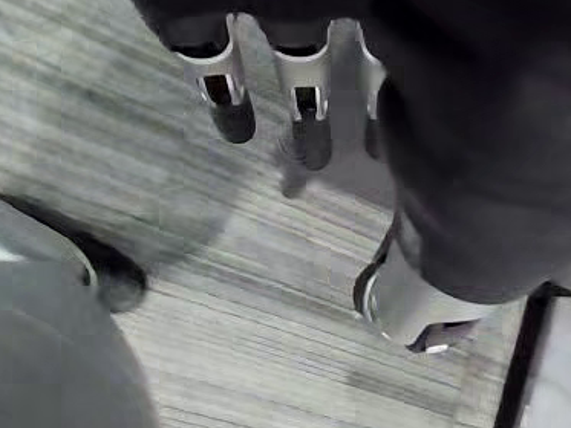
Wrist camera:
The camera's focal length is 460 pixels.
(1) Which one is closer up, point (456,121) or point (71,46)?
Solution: Point (456,121).
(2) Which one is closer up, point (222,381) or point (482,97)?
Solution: Point (482,97).
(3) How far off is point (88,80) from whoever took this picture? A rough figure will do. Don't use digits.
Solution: Fifty-eight centimetres.
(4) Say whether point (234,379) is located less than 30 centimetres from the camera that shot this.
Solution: No.
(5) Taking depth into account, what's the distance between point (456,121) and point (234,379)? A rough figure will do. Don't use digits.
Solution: Sixty-one centimetres.
